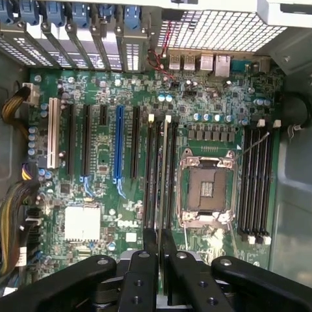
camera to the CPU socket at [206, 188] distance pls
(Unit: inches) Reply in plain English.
13.2 inches from the camera.
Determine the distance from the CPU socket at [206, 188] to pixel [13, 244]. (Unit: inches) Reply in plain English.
That's roughly 9.1 inches.
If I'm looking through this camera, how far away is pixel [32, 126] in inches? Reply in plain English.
Roughly 12.3 inches from the viewpoint.
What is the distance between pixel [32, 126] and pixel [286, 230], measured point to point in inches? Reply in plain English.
About 13.4 inches apart.
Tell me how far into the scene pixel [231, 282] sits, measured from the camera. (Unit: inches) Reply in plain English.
3.8 inches from the camera.
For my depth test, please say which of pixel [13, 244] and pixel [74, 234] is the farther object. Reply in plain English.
I'd go with pixel [74, 234].
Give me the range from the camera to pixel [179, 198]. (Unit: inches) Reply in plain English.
13.1 inches or so.
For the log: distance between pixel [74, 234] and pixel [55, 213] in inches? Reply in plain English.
About 1.4 inches apart.
